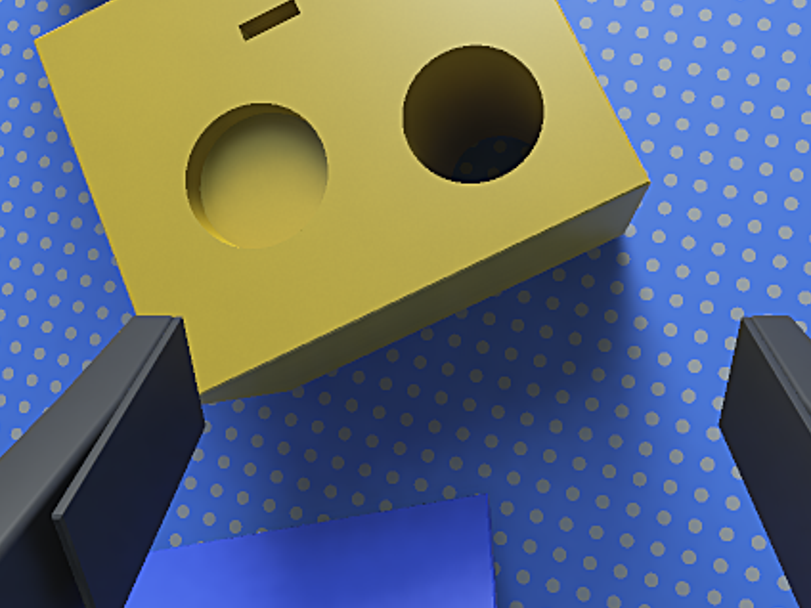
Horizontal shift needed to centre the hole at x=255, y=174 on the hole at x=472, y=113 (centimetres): 5.0
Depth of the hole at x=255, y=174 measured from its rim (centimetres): 0.7
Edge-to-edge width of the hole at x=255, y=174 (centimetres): 3.3
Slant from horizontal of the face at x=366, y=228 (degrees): 0
